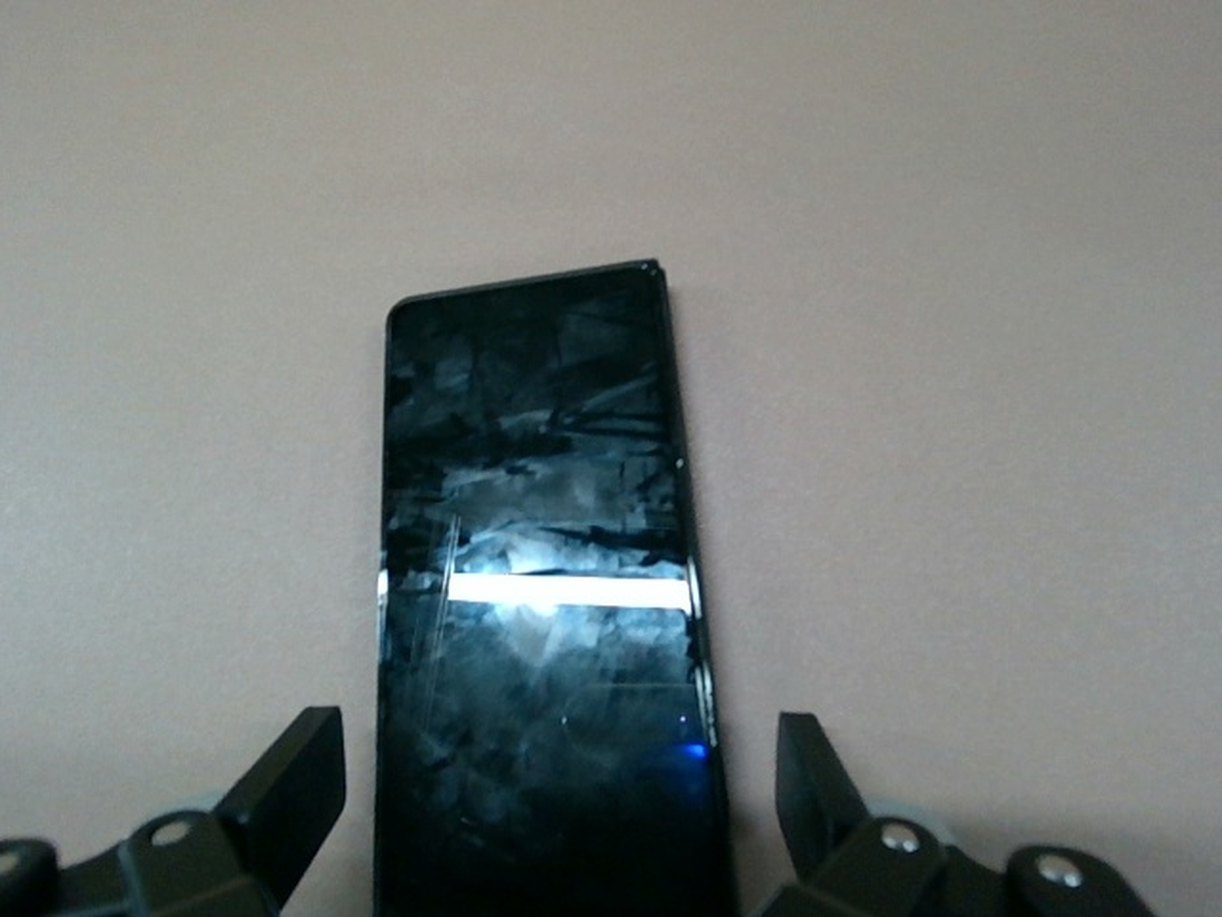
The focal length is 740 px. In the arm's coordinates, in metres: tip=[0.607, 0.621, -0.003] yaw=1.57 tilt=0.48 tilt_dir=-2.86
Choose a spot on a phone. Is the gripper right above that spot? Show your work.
Phone: at (554, 784)
Spot straight below the gripper: (567, 730)
Offset right in the picture ~ 0.000 m
Offset up in the picture ~ -0.010 m
Picture right, in the arm's axes = (cos(yaw), sin(yaw)) = (cos(1.57), sin(1.57)) = (0.001, 1.000)
Picture up, in the arm's axes = (-sin(yaw), cos(yaw)) = (-1.000, 0.001)
Move = offset right * picture right + offset up * picture up = 0.000 * (0.001, 1.000) + (-0.010) * (-1.000, 0.001) = (0.010, 0.000) m
New position = tip + move = (0.607, 0.621) + (0.010, 0.000) = (0.617, 0.621) m
Length of the move = sqrt(0.010**2 + 0.000**2) = 0.010 m
Lined up (within 0.02 m)? 0.010 < 0.02, so yes
